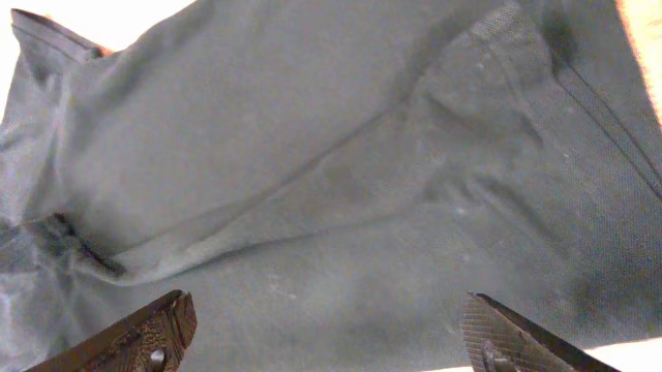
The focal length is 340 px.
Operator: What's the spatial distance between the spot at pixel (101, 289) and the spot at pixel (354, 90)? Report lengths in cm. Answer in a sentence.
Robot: They're about 27.6 centimeters apart.
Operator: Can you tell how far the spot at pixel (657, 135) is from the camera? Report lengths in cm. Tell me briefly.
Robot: 14.8 centimeters, roughly.
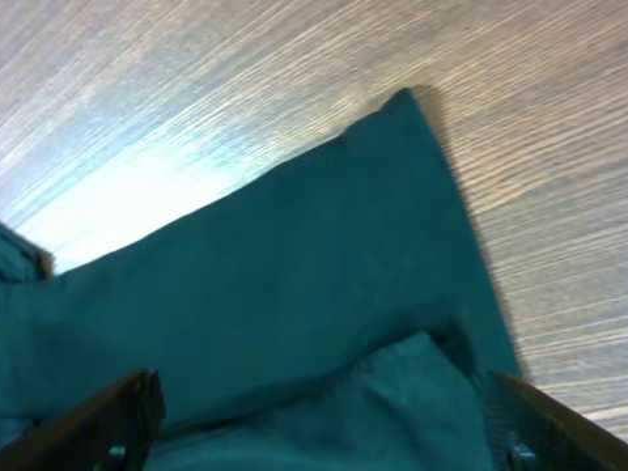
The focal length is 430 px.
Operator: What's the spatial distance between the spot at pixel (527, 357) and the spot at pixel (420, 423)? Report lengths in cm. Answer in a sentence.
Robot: They're about 7.6 centimeters apart.
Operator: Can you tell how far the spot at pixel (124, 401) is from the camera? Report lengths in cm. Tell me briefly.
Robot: 8.0 centimeters, roughly.
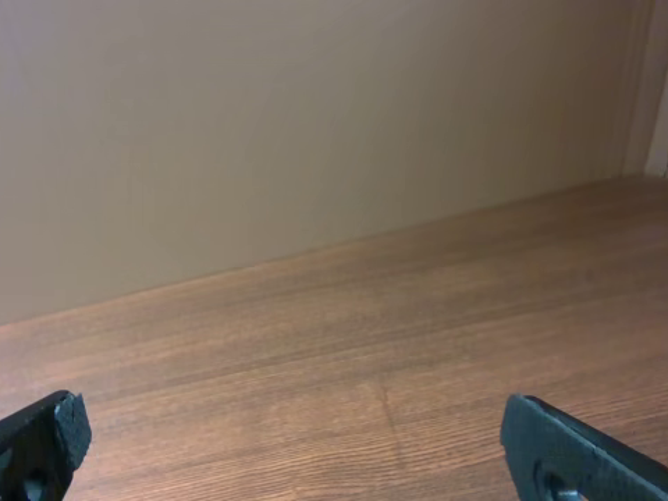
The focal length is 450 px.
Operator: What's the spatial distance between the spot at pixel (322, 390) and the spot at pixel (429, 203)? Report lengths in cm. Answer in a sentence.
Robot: They're about 34.3 centimeters apart.
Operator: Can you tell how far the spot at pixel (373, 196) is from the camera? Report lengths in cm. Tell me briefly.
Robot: 61.4 centimeters, roughly.
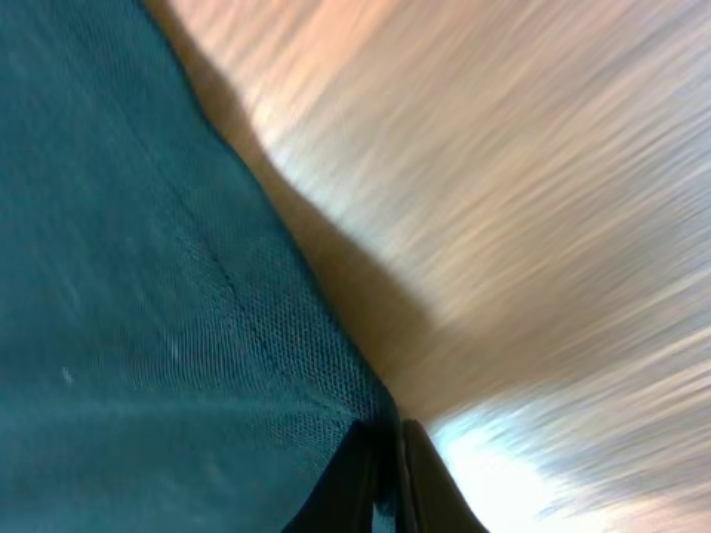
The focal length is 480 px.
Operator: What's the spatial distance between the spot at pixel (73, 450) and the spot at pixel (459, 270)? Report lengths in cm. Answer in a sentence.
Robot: They're about 12.9 centimeters apart.
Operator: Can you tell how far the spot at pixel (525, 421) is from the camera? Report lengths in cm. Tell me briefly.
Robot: 9.5 centimeters, roughly.
